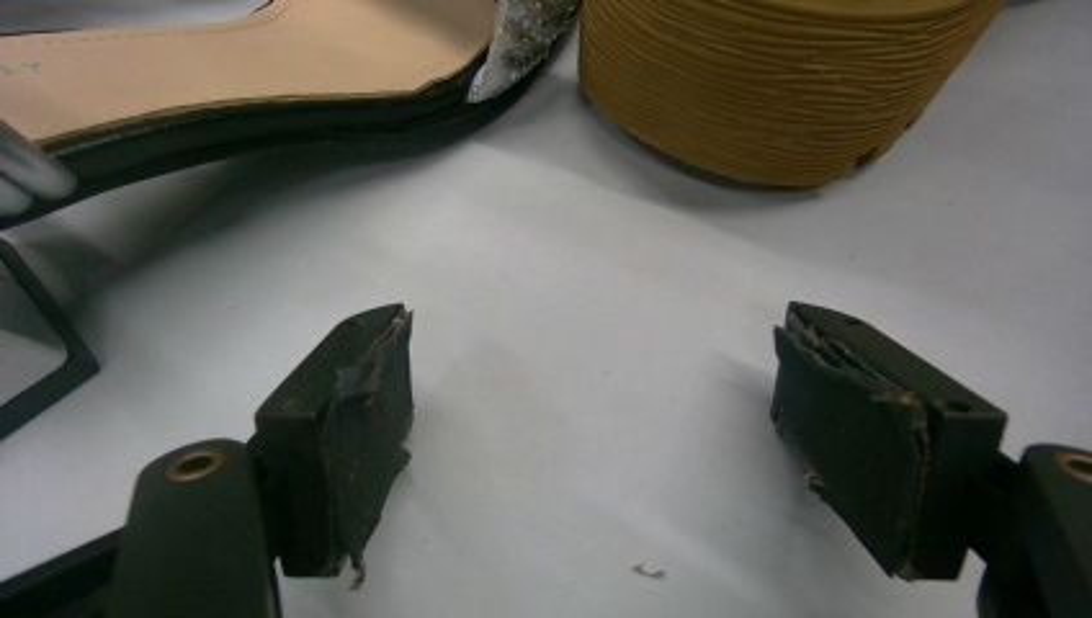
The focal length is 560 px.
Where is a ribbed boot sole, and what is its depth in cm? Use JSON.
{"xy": [773, 83], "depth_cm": 10.9}
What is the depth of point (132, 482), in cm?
10.1
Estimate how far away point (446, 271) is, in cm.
12.5
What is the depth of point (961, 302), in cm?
11.8
